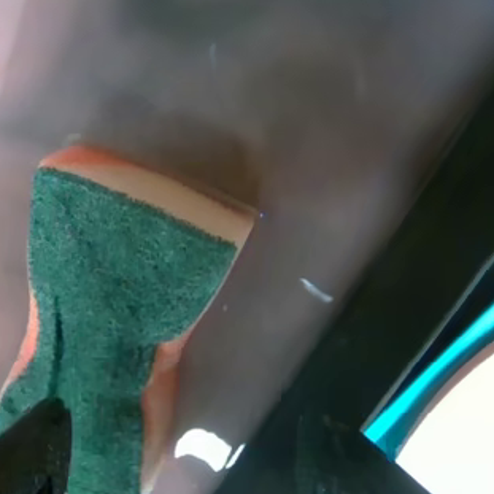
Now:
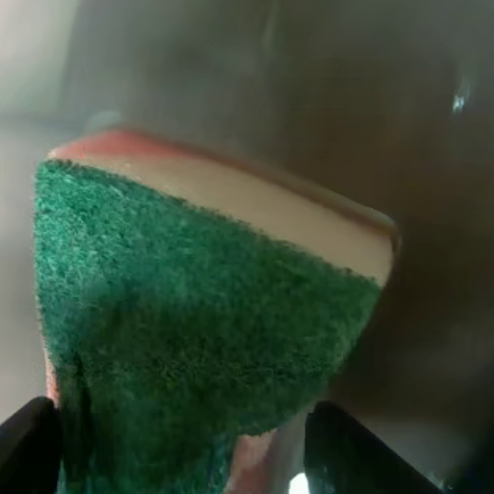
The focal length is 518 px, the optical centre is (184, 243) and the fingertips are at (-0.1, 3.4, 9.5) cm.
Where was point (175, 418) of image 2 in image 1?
[118, 325]
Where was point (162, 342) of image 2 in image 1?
[111, 280]
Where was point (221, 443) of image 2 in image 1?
[146, 347]
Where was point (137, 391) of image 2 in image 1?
[95, 310]
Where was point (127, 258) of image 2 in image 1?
[90, 228]
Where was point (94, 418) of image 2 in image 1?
[64, 332]
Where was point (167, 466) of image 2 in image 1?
[112, 357]
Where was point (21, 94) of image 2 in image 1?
[8, 114]
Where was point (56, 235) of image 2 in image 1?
[45, 215]
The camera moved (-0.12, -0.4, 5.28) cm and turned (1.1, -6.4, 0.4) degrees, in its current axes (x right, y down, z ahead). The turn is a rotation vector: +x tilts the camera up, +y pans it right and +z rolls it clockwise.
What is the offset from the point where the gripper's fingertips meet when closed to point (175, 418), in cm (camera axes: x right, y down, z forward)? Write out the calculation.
In image 1: (118, 325)
Lens distortion: small
Without the rotation = (118, 325) rotated by (-1.1, 6.4, -0.4) degrees = (177, 335)
Shift in y = 335 − 418 = -83 px
Pixels from centre = 335 − 243 = 92 px
Depth = (focal length × move down − pixels from centre × move ahead) ÷ shift = (518 × (-0.4) − 92 × 5.28) ÷ (-83) = (-207.2 − 485.76) ÷ (-83) = -692.96 ÷ (-83) = 8.3 cm
Right of the camera = (x − centre x) × depth ÷ focal length = (175 − 184) × 8.3 ÷ 518 = -0.1 cm
Down from the camera = (y − centre y) × depth ÷ focal length = (418 − 243) × 8.3 ÷ 518 = 2.8 cm
From the fingertips = (right, down, depth) − fingertips = (-0.1, 2.8, 8.3) − (-0.1, 3.4, 9.5) = (0.0, -0.6, -1.2) cm
Between the fingers? yes
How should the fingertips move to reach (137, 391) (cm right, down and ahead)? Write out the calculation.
In image 1: (95, 310)
Lens distortion: small
Without the rotation = (95, 310) rotated by (-1.1, 6.4, -0.4) degrees = (154, 320)
Shift in y = 320 − 391 = -71 px
Pixels from centre = 320 − 243 = 77 px
Depth = (focal length × move down − pixels from centre × move ahead) ÷ shift = (518 × (-0.4) − 77 × 5.28) ÷ (-71) = (-207.2 − 406.56) ÷ (-71) = -613.76 ÷ (-71) = 8.6 cm
Right of the camera = (x − centre x) × depth ÷ focal length = (137 − 184) × 8.6 ÷ 518 = -0.8 cm
Down from the camera = (y − centre y) × depth ÷ focal length = (391 − 243) × 8.6 ÷ 518 = 2.5 cm
From the fingertips = (right, down, depth) − fingertips = (-0.8, 2.5, 8.6) − (-0.1, 3.4, 9.5) = (-0.7, -0.9, -0.9) cm
Between the fingers? maybe
